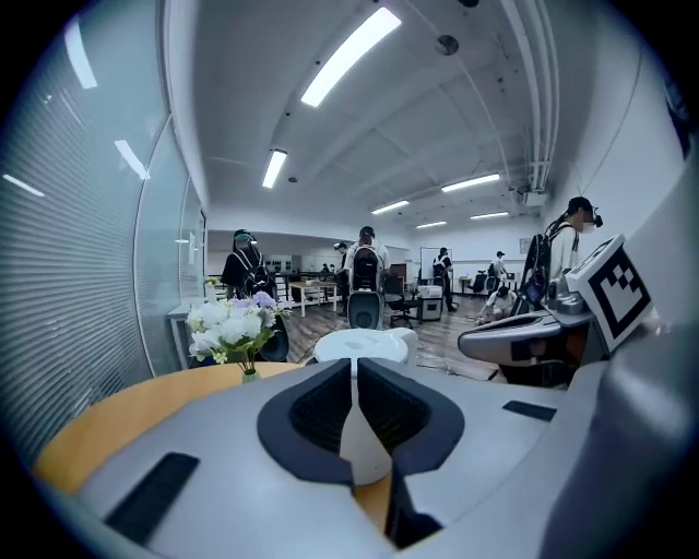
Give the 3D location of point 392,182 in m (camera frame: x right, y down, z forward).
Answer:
(1.114, -2.575, 3.984)

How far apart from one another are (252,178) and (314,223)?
1893mm

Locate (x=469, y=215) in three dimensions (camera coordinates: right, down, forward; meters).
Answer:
(3.991, -2.144, 4.686)

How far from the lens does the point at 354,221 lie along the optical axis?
508.6 cm

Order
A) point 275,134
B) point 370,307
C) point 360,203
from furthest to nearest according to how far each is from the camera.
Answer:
point 360,203, point 275,134, point 370,307

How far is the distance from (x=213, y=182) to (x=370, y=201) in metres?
4.273

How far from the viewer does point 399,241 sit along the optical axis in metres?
5.548

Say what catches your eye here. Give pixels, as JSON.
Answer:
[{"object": "kettle", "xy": [367, 344]}]

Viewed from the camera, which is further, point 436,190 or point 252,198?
point 436,190

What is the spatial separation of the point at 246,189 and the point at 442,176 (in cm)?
477.4

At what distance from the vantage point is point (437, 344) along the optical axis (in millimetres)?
2047

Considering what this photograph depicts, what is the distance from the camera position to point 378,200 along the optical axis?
4.908 metres

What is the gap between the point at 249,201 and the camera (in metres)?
3.282

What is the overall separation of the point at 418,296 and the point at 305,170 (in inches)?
146.19

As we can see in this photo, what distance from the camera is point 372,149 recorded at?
278.8 cm

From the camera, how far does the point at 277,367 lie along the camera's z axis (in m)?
0.532

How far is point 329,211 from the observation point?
453.4 centimetres

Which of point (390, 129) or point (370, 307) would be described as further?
point (390, 129)
